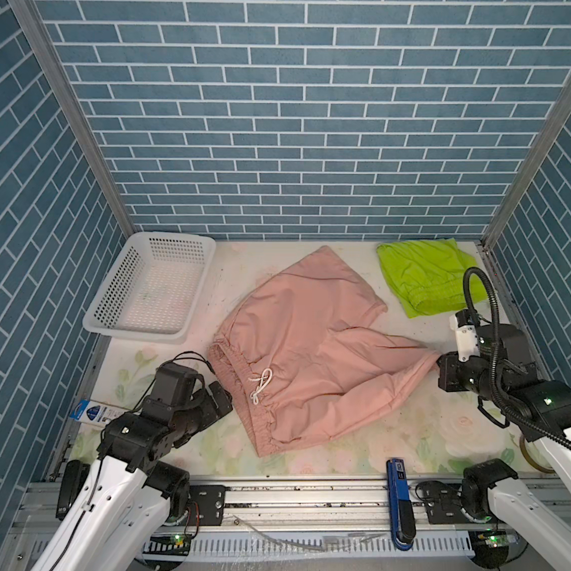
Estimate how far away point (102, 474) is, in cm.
49.0
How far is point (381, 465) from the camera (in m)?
0.80
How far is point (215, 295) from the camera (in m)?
1.11
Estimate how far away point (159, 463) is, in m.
0.69
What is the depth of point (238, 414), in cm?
87.6
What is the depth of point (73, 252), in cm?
93.9
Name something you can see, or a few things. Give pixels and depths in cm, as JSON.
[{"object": "blue handheld tool", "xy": [396, 470], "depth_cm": 76.5}]
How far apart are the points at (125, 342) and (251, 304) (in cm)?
35.7
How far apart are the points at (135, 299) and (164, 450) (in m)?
0.64
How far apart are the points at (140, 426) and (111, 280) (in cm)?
60.7
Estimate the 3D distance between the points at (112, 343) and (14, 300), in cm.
30.8
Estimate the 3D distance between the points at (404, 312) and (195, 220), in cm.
72.8
